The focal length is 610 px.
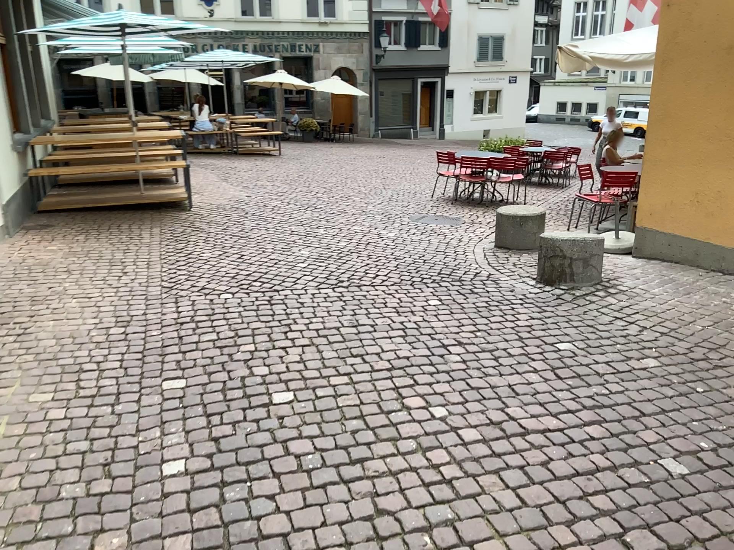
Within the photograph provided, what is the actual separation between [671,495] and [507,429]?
68cm

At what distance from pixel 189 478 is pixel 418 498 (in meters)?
0.89

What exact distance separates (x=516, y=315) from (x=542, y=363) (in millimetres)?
831

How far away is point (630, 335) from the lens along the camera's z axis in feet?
12.6

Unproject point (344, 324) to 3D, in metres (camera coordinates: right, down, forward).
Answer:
(-0.11, 0.31, 3.95)

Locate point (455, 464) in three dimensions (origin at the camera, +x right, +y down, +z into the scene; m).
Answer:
(0.38, 0.76, 2.47)

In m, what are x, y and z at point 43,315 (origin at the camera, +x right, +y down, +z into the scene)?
(-2.15, 0.27, 4.13)

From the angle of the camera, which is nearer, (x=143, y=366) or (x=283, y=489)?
(x=283, y=489)

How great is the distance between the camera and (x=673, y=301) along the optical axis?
15.0ft

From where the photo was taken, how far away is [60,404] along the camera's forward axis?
2.91 m

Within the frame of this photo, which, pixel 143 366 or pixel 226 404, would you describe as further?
pixel 143 366

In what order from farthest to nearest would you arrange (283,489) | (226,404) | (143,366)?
(143,366)
(226,404)
(283,489)

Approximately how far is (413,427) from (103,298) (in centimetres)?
274

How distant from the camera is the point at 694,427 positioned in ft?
9.04

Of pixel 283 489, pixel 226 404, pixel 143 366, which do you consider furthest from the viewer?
pixel 143 366

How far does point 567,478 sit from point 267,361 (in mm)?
1710

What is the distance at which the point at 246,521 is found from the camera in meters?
2.13

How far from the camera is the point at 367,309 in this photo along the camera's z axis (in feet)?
13.9

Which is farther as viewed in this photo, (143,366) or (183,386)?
(143,366)

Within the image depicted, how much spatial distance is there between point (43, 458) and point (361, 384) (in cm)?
147

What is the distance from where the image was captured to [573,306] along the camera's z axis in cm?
443

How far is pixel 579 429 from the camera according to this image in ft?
8.93

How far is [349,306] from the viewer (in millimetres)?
4270
